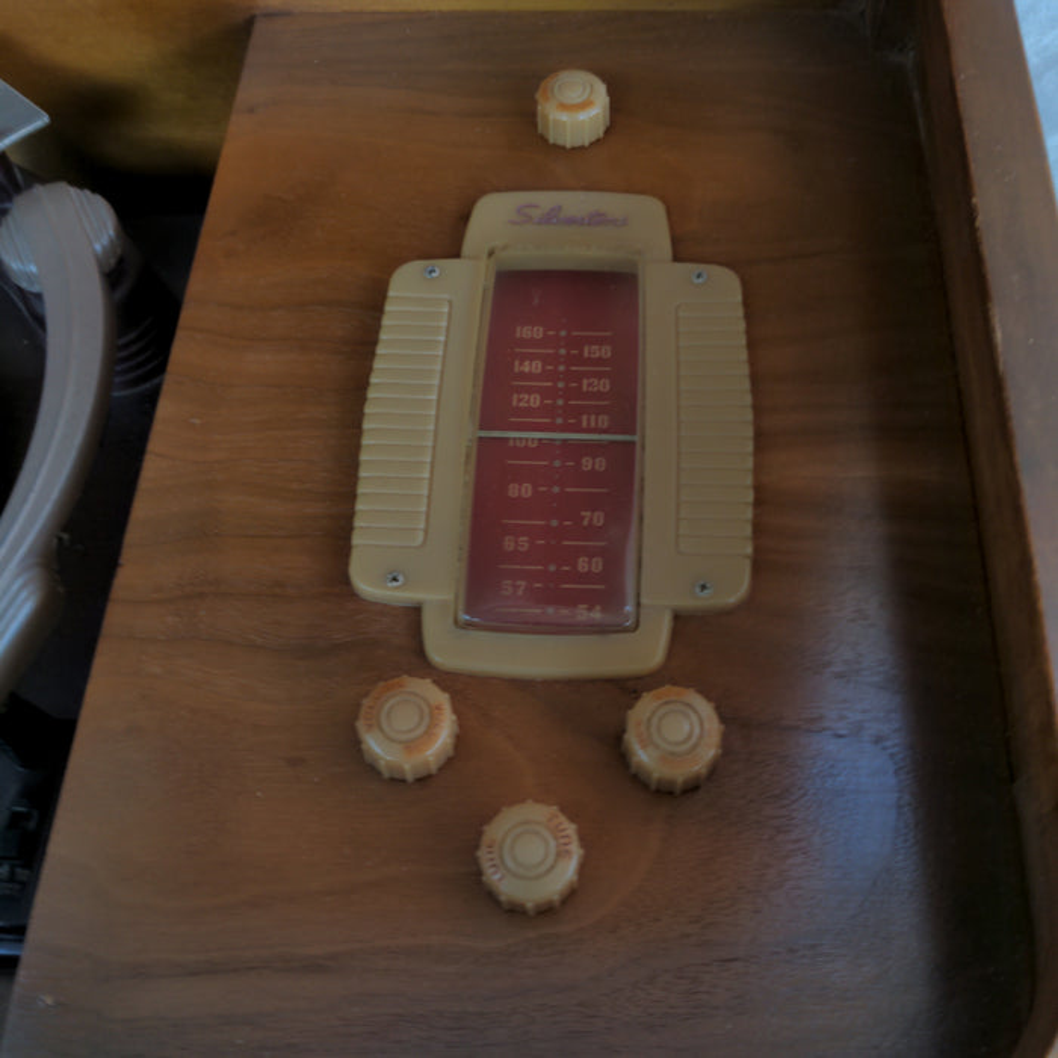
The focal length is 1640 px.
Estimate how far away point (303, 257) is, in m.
0.57
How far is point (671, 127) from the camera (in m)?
0.58
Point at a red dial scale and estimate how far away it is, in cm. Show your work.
Location: (558, 442)
Edge pixels: (526, 673), (590, 192)
Span in the image = √((590 - 526)² + (673 - 192)²) = 485 px
Physical span ≈ 15.3 cm
Depth = focal length · physical span / span in the image = 1640 · 15.3 / 485 = 51.7 cm
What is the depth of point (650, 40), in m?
0.60
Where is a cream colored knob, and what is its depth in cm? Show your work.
Location: (529, 857)
Edge pixels: (529, 801), (531, 913)
Span in the image = √((531 - 529)² + (913 - 801)²) = 112 px
Physical span ≈ 3.1 cm
Depth = focal length · physical span / span in the image = 1640 · 3.1 / 112 = 45.4 cm
